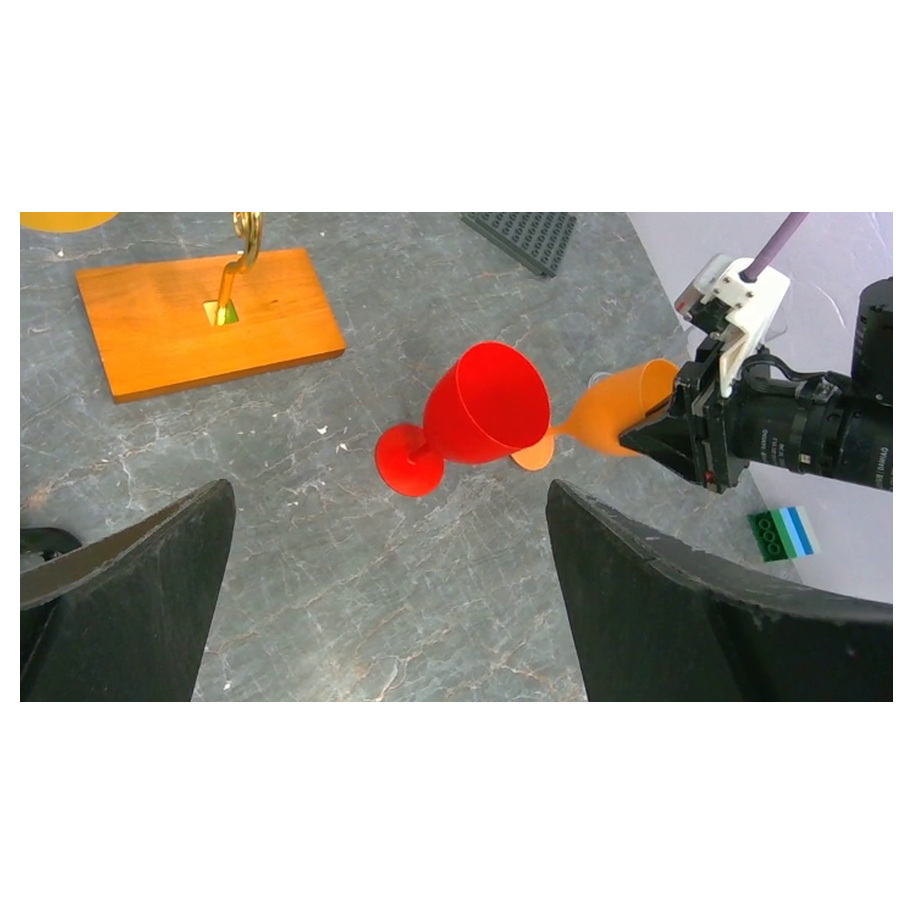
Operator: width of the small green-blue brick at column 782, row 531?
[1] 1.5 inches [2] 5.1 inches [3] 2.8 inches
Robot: 3
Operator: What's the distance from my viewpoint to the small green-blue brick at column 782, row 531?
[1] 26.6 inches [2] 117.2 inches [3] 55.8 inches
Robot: 1
